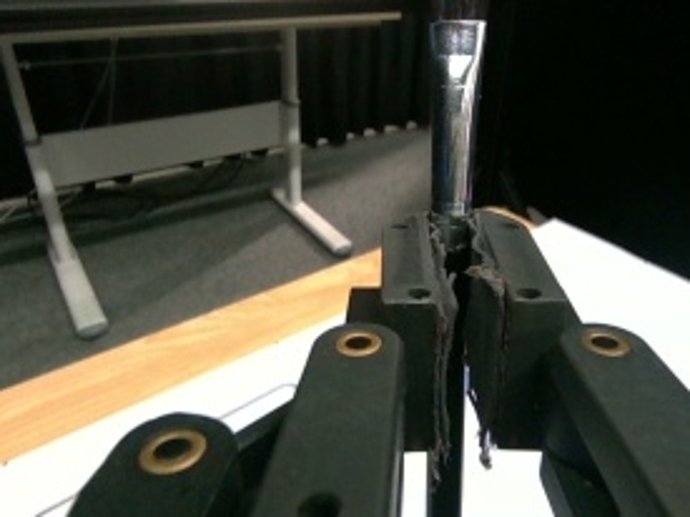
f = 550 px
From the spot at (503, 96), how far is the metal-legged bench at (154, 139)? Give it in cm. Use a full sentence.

The estimated distance from the metal-legged bench at (154, 139) to the spot at (503, 96) is 104.3 cm.

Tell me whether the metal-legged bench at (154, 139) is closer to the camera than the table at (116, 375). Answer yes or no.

no

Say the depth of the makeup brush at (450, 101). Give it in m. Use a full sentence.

The distance from the camera to the makeup brush at (450, 101) is 0.092 m.

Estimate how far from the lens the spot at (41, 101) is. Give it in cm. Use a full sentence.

The estimated depth of the spot at (41, 101) from the camera is 176.1 cm.

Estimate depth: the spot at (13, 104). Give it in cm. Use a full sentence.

Measured from the camera, the spot at (13, 104) is 144.6 cm away.

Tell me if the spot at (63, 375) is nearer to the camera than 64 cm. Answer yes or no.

yes

